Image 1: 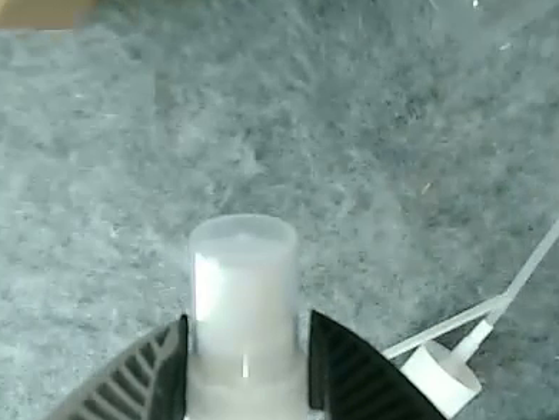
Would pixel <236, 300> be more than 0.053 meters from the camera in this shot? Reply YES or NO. YES
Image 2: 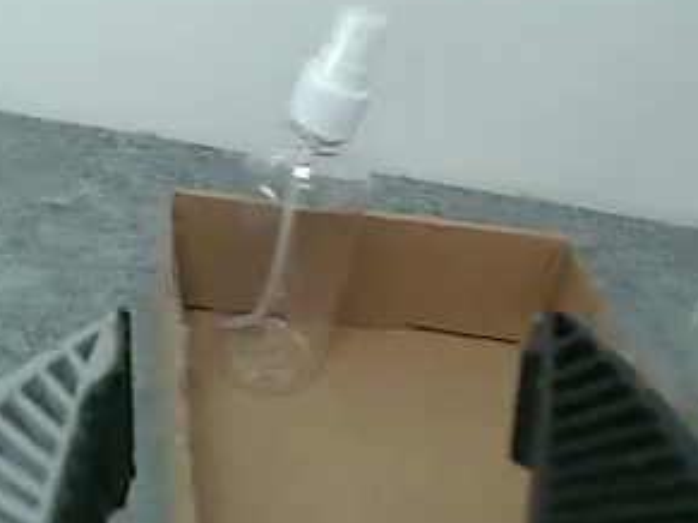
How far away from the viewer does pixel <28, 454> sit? 0.100 meters
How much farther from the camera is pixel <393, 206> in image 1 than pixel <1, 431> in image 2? 0.091 meters
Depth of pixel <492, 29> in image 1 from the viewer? 0.178 meters
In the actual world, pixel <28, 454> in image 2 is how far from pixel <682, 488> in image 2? 0.058 meters
